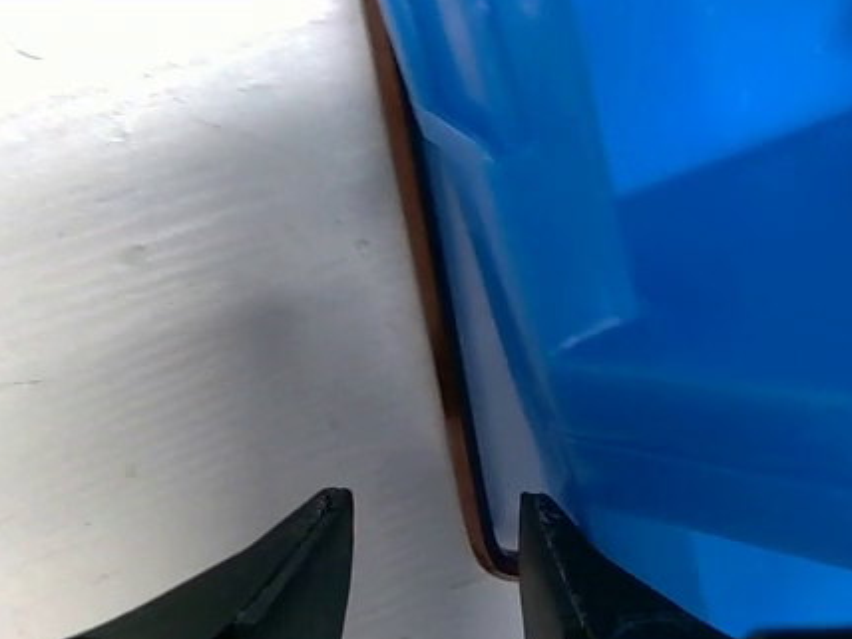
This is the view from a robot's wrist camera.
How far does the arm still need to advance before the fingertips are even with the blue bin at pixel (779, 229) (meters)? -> about 0.020 m
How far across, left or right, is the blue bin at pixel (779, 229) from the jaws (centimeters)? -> right by 5.5 cm
